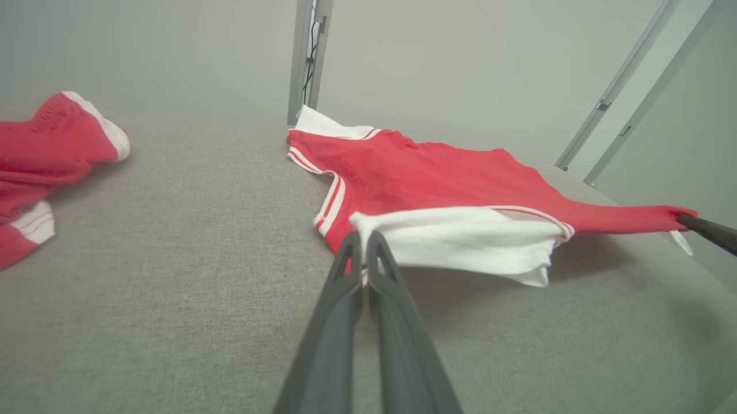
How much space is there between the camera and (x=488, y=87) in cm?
81.4

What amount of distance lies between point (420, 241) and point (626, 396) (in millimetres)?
222

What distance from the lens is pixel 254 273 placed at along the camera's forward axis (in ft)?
0.643

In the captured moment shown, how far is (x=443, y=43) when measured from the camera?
0.707m

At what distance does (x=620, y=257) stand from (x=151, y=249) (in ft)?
1.628

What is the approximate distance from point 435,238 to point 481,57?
819 millimetres

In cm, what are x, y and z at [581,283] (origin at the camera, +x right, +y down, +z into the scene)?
(21.8, 6.5, 28.2)

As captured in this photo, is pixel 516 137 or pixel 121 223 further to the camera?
pixel 516 137

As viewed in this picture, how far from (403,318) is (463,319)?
0.553ft

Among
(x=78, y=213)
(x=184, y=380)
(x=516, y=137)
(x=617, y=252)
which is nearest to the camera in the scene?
(x=184, y=380)

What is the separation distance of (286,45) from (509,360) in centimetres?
69.9

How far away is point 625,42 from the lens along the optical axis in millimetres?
826

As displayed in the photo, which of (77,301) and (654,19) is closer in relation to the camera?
(77,301)

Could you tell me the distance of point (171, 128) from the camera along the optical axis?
33.3 centimetres

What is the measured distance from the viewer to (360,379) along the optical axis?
0.539 feet

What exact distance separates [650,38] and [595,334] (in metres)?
1.102

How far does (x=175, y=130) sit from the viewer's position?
0.330m

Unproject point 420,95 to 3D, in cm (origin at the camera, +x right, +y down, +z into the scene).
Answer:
(14.2, -34.5, 78.1)

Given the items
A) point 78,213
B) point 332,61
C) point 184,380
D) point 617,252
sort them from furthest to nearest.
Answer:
point 332,61 > point 617,252 > point 78,213 > point 184,380

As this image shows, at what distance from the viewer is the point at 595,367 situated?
0.210 meters

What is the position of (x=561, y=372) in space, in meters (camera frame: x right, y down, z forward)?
(0.140, 0.112, 0.200)

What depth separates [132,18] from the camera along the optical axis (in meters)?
0.511

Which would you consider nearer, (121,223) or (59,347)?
(59,347)
